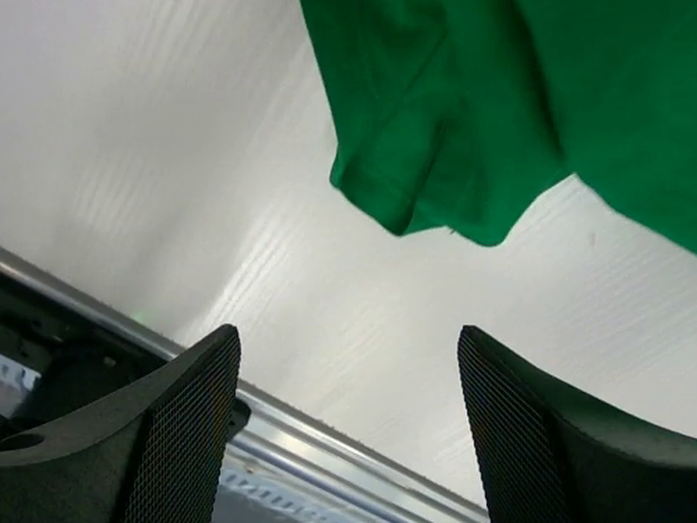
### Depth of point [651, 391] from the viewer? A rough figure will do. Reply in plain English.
That's 30 cm.

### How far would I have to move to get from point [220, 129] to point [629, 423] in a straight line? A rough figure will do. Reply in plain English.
That's roughly 21 cm.

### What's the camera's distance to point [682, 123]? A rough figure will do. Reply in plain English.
19 cm, roughly.

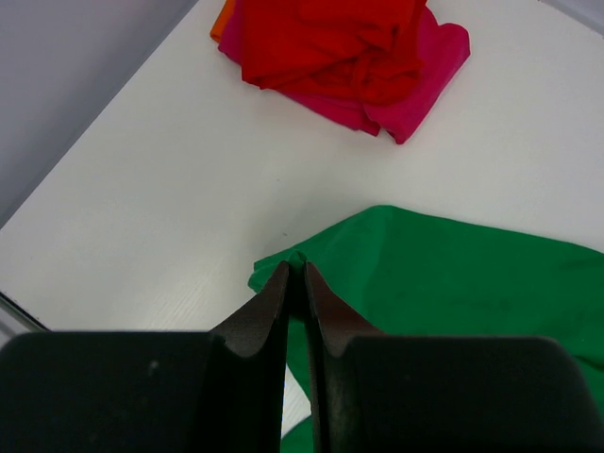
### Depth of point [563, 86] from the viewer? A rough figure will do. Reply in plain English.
That's 47 cm.

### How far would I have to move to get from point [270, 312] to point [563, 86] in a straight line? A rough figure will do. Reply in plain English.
That's roughly 54 cm.

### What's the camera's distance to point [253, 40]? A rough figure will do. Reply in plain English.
39 cm, roughly.

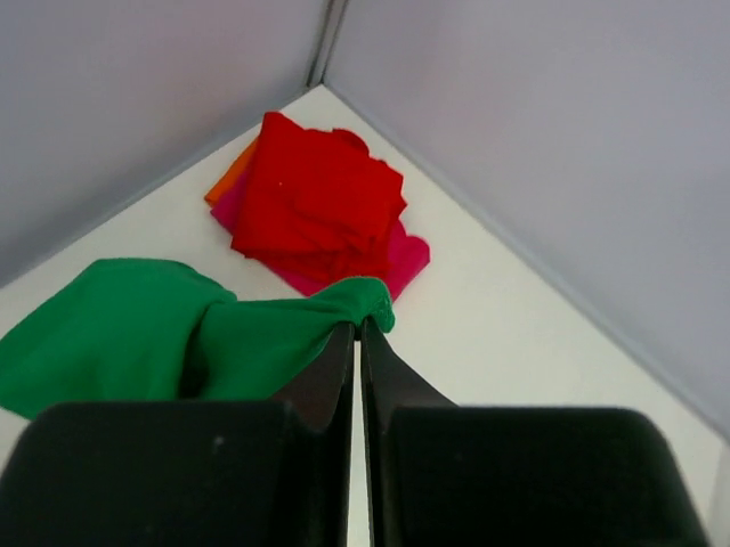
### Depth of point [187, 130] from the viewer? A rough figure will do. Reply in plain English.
That's 61 cm.

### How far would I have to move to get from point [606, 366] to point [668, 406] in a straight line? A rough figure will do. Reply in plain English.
That's roughly 12 cm.

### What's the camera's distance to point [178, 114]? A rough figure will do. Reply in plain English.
56 cm, roughly.

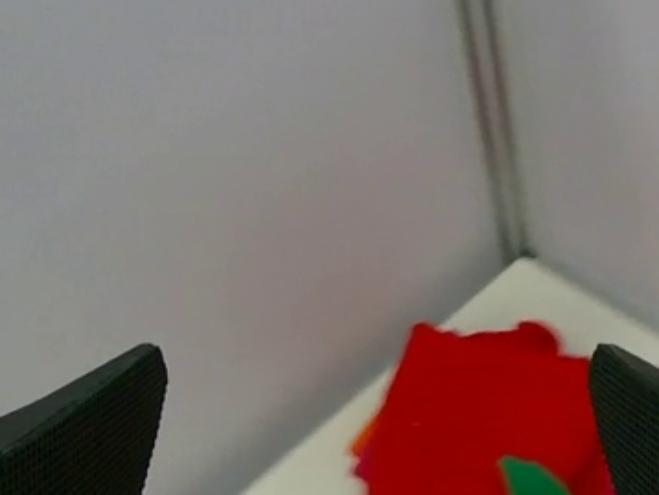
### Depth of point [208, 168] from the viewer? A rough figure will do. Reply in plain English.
That's 59 cm.

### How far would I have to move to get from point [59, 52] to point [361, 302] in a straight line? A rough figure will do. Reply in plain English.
That's roughly 39 cm.

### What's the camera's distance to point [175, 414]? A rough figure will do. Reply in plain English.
68 cm, roughly.

